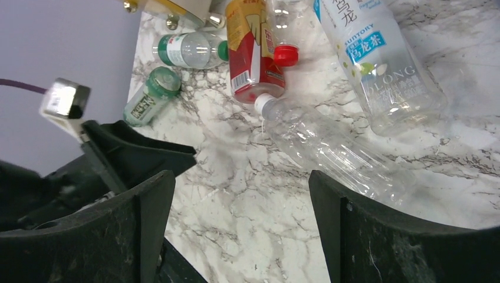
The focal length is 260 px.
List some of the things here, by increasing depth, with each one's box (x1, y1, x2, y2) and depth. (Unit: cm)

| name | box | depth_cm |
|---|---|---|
| clear plastic bottle | [314, 0, 447, 136] | 21.4 |
| clear plastic bottle | [255, 94, 416, 207] | 34.0 |
| bottle with red cap | [267, 0, 307, 67] | 37.6 |
| clear plastic bottle | [153, 32, 229, 69] | 43.7 |
| clear plastic bottle | [123, 67, 181, 127] | 51.6 |

